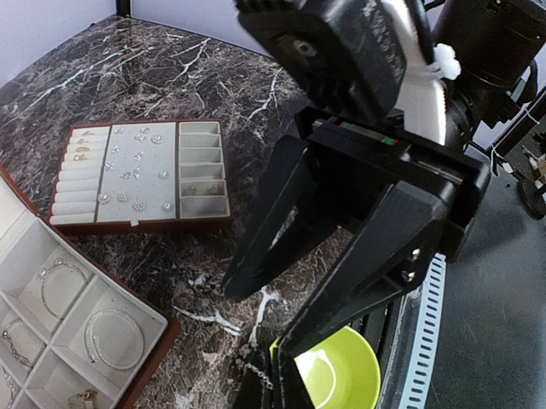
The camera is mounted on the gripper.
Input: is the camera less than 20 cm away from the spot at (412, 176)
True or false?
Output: true
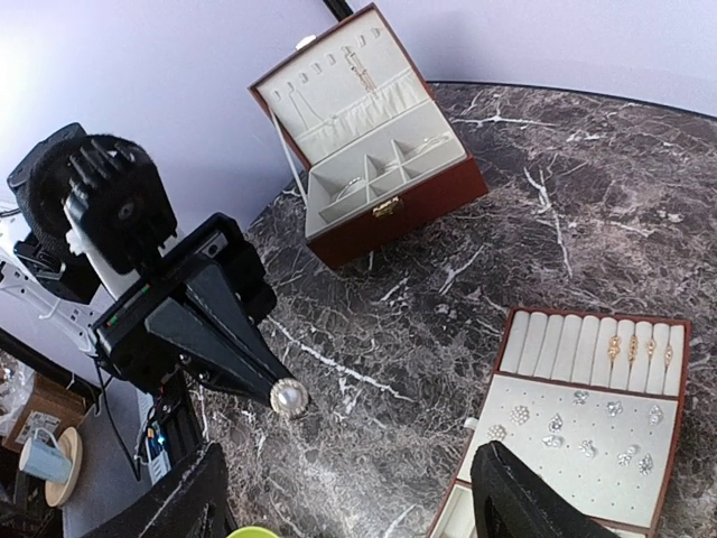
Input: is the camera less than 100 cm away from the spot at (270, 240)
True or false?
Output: true
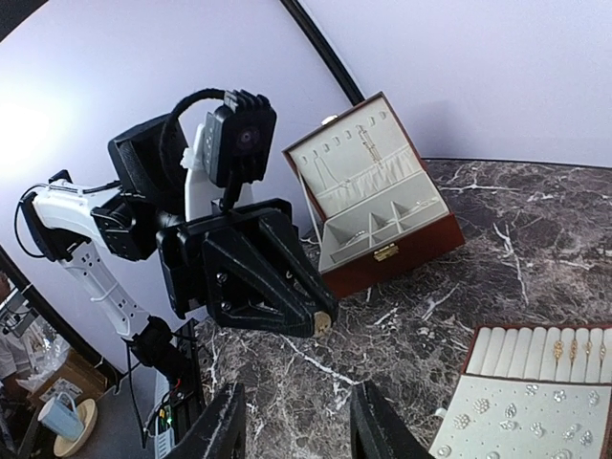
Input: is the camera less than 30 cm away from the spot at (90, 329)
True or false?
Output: false
